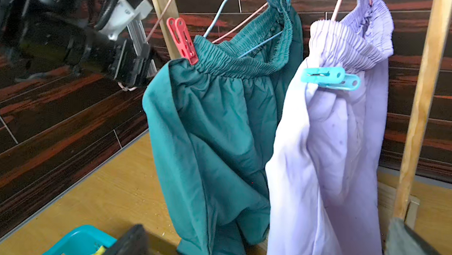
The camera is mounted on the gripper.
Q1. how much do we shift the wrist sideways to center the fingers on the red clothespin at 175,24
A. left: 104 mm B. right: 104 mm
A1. A.

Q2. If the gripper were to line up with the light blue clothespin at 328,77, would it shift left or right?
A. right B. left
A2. A.

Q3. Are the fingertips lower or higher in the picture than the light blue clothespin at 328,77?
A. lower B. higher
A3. A.

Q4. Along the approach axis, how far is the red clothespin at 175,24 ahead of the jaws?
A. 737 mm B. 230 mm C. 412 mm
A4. B.

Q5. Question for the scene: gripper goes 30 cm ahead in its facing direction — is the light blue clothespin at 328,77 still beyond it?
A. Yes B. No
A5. B.

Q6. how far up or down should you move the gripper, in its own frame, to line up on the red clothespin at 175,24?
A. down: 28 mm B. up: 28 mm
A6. B.

